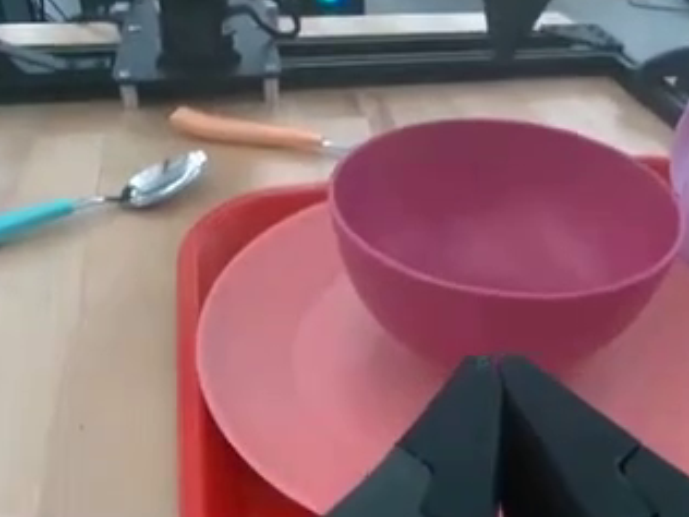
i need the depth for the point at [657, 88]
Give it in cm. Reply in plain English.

The depth at the point at [657, 88] is 56.4 centimeters.

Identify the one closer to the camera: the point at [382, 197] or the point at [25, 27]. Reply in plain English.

Depth-wise, of the point at [382, 197] and the point at [25, 27], the nearer is the point at [382, 197].

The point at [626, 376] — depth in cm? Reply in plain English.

The point at [626, 376] has a depth from the camera of 29.8 centimeters.

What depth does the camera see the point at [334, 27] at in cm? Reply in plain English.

By my estimate, the point at [334, 27] is 70.0 centimeters from the camera.

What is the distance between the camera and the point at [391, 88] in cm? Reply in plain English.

The point at [391, 88] appears at a camera distance of 59.3 centimeters.

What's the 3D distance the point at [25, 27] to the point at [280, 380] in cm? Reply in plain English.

distance from the point at [25, 27] to the point at [280, 380] is roughly 53.4 centimeters

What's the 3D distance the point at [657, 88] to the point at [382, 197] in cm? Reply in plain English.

As the crow flies, the point at [657, 88] to the point at [382, 197] is 35.8 centimeters.

